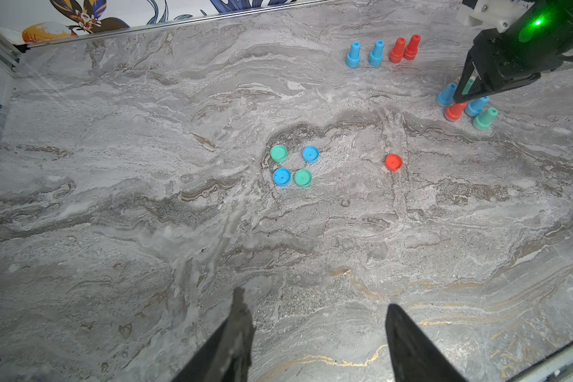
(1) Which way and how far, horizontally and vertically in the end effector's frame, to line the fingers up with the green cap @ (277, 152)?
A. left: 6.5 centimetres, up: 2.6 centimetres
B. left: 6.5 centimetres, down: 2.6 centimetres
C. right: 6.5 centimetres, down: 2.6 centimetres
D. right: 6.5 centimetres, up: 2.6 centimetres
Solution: B
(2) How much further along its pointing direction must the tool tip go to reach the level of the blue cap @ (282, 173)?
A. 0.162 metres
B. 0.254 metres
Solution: B
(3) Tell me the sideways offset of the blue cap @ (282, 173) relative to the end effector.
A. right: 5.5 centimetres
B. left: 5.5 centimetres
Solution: B
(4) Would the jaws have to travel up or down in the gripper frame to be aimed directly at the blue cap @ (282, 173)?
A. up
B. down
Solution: B
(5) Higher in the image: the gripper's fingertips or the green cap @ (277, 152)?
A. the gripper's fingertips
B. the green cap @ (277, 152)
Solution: B
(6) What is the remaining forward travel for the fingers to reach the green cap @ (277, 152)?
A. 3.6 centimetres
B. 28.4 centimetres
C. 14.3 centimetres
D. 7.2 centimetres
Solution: B
